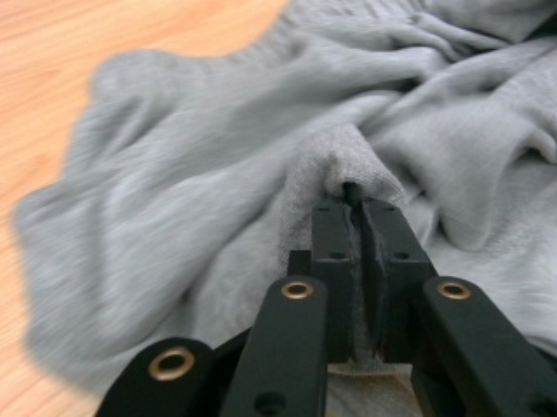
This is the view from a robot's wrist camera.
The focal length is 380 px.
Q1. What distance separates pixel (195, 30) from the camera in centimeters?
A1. 24.8

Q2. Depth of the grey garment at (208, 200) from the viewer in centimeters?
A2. 17.3

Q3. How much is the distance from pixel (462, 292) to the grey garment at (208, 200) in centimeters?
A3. 12.5

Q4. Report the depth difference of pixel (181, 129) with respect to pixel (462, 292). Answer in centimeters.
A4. 12.9

